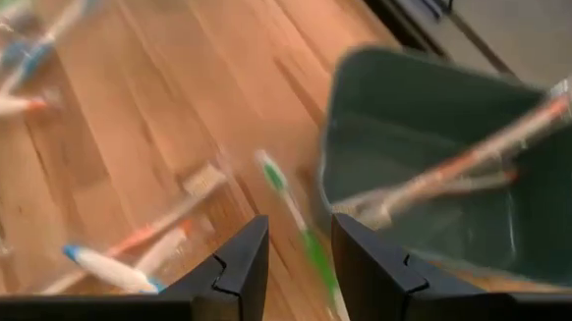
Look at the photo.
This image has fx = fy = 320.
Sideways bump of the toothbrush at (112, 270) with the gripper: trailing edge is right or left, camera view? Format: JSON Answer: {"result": "right"}
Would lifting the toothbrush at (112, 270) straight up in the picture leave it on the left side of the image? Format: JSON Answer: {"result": "yes"}
